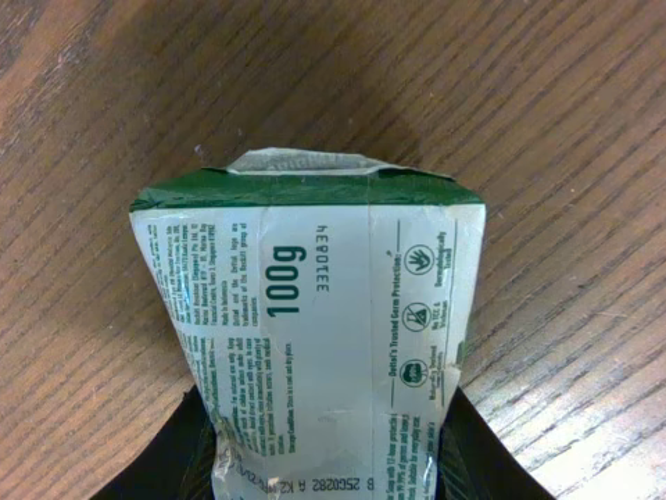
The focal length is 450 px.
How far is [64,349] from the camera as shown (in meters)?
0.116

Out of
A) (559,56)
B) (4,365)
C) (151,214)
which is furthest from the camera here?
(4,365)

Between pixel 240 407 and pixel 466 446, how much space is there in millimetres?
35

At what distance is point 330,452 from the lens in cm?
7.5

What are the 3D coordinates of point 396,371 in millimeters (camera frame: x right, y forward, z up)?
(10, 70, -19)

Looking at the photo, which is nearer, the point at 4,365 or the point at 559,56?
the point at 559,56

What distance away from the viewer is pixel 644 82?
9.2cm

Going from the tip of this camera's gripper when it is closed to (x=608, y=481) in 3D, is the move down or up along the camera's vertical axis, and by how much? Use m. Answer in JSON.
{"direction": "down", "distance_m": 0.020}

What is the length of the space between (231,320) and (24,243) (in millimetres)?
78

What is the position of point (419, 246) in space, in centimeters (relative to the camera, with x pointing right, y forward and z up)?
(1.2, 6.4, 0.0)

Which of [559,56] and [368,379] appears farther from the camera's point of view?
[559,56]

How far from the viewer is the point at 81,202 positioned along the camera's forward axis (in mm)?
109

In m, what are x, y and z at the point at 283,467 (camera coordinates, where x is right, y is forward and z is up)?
(-0.008, 0.077, -0.037)

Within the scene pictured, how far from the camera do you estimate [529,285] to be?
0.101 m

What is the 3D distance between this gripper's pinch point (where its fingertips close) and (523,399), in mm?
47

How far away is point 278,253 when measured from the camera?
6.4 centimetres

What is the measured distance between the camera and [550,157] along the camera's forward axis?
0.096 m

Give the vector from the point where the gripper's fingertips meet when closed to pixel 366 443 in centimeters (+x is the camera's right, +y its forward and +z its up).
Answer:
(0.6, -2.1, 0.2)

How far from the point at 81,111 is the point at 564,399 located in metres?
0.132

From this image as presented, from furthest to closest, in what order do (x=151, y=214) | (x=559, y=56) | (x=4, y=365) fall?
(x=4, y=365) → (x=559, y=56) → (x=151, y=214)

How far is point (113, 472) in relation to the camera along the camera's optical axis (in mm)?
121

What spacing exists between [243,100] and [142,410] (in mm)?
83

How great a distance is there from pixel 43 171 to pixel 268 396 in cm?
8.2

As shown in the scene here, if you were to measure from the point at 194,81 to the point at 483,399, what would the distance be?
10.0 centimetres

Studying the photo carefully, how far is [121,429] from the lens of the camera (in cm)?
11.8

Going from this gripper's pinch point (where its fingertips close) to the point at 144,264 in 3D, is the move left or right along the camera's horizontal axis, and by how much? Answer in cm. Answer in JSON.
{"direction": "left", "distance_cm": 4.5}

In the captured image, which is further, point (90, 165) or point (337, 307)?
point (90, 165)
